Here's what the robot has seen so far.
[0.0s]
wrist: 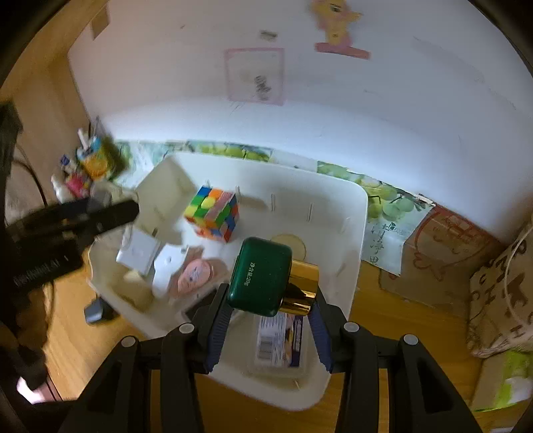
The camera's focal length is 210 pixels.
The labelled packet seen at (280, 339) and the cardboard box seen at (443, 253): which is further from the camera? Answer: The cardboard box
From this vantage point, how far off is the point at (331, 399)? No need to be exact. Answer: 7 inches
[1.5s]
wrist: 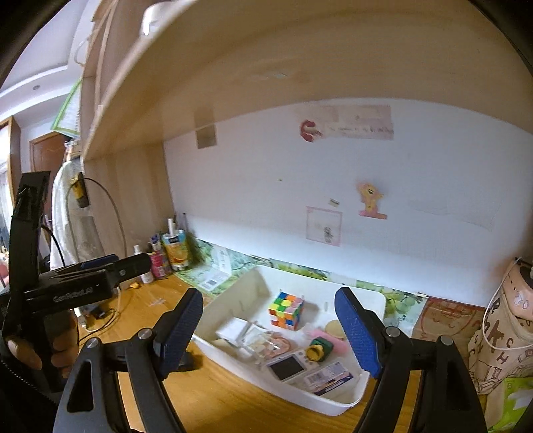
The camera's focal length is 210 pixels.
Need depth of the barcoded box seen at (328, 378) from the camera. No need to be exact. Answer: 10 inches
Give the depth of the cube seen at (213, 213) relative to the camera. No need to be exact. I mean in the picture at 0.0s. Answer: 10 inches
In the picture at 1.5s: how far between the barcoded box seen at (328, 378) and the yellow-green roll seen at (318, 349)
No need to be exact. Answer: 2 inches
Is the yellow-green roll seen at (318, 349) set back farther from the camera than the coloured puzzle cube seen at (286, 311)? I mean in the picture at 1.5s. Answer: No
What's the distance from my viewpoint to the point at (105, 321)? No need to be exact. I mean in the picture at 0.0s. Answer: 9 inches
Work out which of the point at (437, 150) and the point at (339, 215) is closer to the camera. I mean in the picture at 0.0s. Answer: The point at (437, 150)
